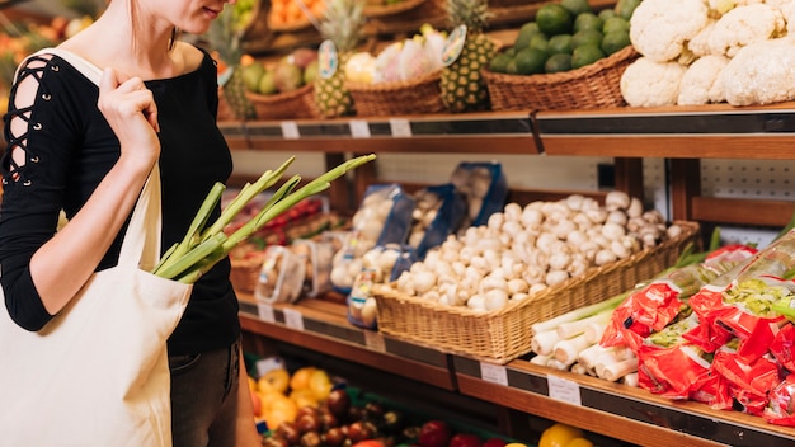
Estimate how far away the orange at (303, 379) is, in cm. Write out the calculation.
Edge pixels: (307, 366), (295, 390)
True size ~ 10.3 cm
Size in the image = sqrt((307 - 295)**2 + (390 - 366)**2) = 27 px
Focal length ~ 830 px
Distance = focal length * true size / size in the image = 830 * 10.3 / 27 = 316.6 cm
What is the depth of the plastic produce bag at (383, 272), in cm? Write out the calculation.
Edge pixels: (402, 244), (355, 326)
True size ~ 30.4 cm
Size in the image = sqrt((402 - 355)**2 + (326 - 244)**2) = 95 px
Distance = focal length * true size / size in the image = 830 * 30.4 / 95 = 265.6 cm
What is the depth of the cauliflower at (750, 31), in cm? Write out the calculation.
Edge pixels: (708, 45), (781, 13)
True size ~ 18.4 cm
Size in the image = sqrt((781 - 708)**2 + (45 - 13)**2) = 80 px
Distance = focal length * true size / size in the image = 830 * 18.4 / 80 = 190.9 cm
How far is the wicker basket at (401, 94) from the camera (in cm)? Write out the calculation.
Edge pixels: (352, 101), (440, 91)
True size ~ 28.5 cm
Size in the image = sqrt((440 - 352)**2 + (101 - 91)**2) = 89 px
Distance = focal length * true size / size in the image = 830 * 28.5 / 89 = 265.8 cm
